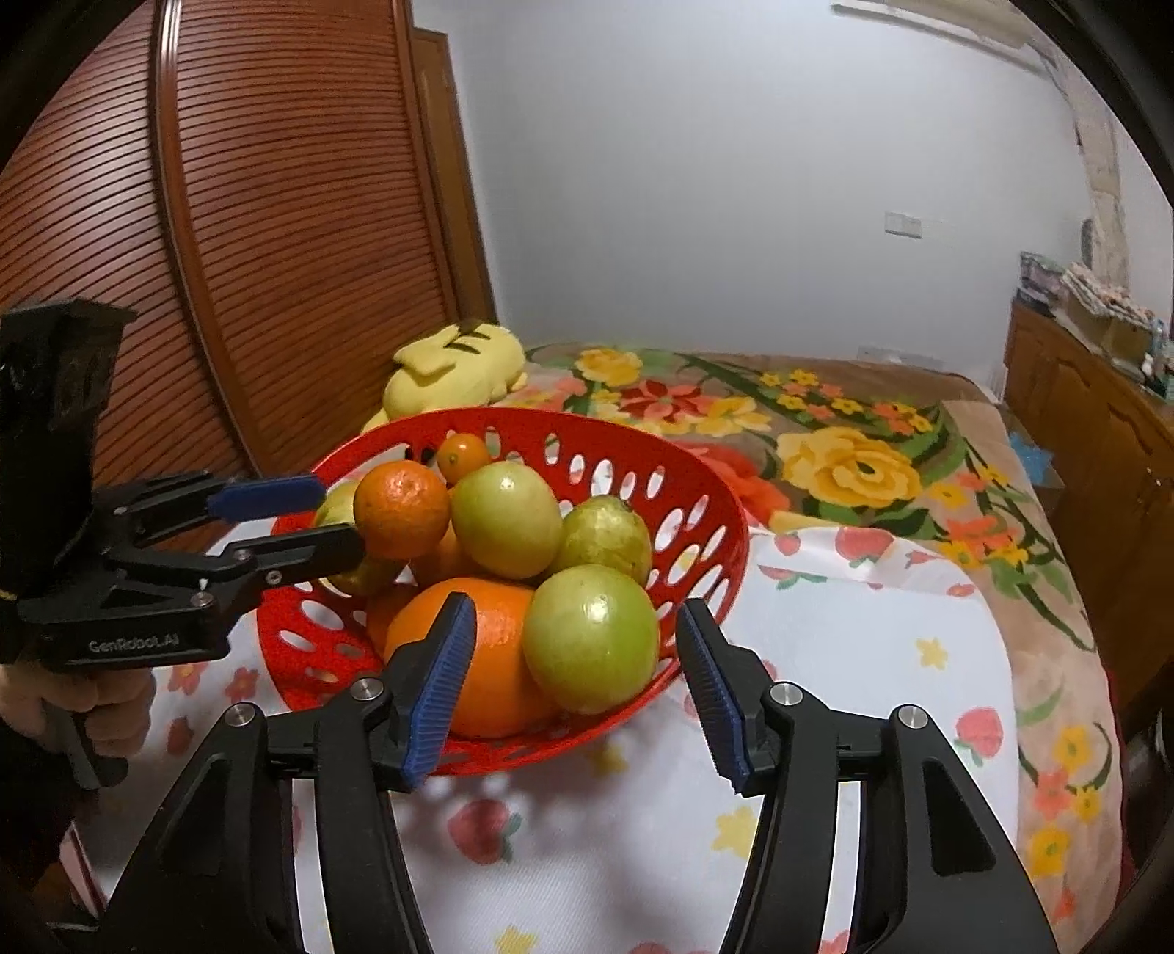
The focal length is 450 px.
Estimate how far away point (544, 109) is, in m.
1.49
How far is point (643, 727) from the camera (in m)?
0.20
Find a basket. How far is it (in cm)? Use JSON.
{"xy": [312, 630], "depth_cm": 19.6}
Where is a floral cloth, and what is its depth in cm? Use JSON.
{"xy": [907, 452], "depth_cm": 77.2}
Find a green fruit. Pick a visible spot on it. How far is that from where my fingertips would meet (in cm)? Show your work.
Where the fingertips would meet: at (579, 610), depth: about 12.9 cm
Green fruit: at (593, 630), depth: about 13.9 cm
Ahead = object depth - fingertip depth = 13.9 - 12.9 = 1.0 cm
Right of the fingertips: about 0.5 cm
Down from the fingertips: about 1.0 cm
Straight-line distance = sqrt(ahead^2 + right^2 + down^2) = sqrt(1.0^2 + 0.5^2 + 1.0^2) = 1.5 cm
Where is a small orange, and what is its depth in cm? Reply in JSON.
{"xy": [401, 501], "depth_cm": 18.4}
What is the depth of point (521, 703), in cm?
16.8
